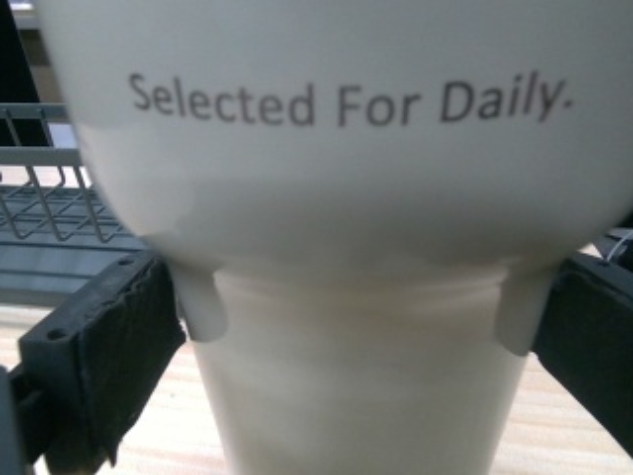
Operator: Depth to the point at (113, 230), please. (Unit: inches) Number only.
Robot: 11.4
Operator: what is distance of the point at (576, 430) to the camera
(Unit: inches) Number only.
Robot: 7.5
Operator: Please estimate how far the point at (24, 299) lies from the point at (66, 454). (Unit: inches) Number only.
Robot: 9.8
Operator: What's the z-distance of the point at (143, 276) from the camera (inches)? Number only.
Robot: 3.2
